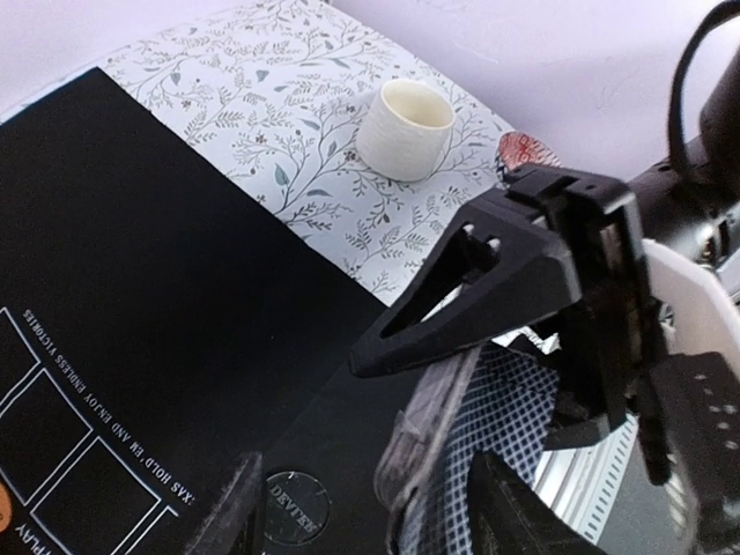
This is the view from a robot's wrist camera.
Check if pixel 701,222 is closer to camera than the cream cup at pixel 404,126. Yes
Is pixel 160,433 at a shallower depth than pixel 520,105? Yes
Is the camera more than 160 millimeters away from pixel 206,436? Yes
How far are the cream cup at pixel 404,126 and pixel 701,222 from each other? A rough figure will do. 318 millimeters
